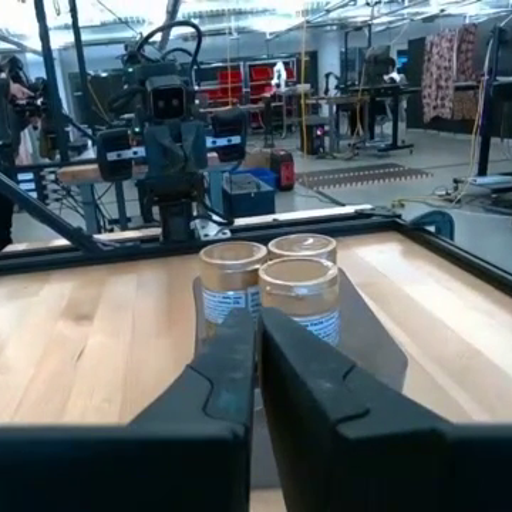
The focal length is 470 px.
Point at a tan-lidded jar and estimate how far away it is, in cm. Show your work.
Location: (297, 279)
Edge pixels: (262, 301), (339, 301)
Size in the image = 339 - 262 = 77 px
Real size ~ 5.5 cm
Distance = focal length * real size / size in the image = 470 * 5.5 / 77 = 33.6 cm
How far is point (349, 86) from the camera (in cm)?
432.7
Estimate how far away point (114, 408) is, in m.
0.384
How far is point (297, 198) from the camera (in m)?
3.624
